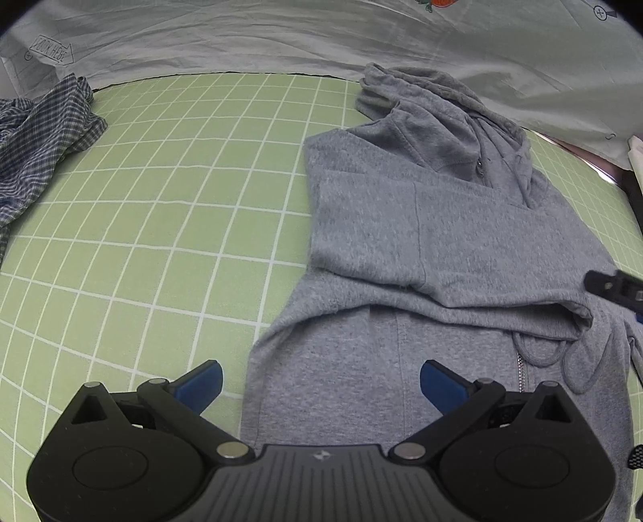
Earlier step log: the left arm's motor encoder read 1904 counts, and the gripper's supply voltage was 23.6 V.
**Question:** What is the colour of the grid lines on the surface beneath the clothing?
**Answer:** The grid lines are white.

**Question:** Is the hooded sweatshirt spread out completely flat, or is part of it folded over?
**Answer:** Part of the sweatshirt is folded over on itself.

**Question:** Tell me how far into the scene the spot at pixel (x=352, y=128) sits, measured from the camera. Report lengths in centimetres.
**Answer:** 26.5

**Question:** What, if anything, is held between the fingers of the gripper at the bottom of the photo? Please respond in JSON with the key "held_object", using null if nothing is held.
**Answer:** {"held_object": null}

**Question:** Please report the distance between the lens and the grey zip hoodie at (x=442, y=249). Report lengths in centimetres.
**Answer:** 21.1

**Question:** checking depth order, the green mat at (x=160, y=225) or the spot at pixel (x=381, y=50) nearer the camera?
**Answer:** green mat at (x=160, y=225)

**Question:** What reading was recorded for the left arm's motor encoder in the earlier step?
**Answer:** The left arm's motor encoder reading was 1904 counts.

**Question:** what is distance of the spot at pixel (x=335, y=317) to the camera
Report lengths in centimetres.
**Answer:** 17.8

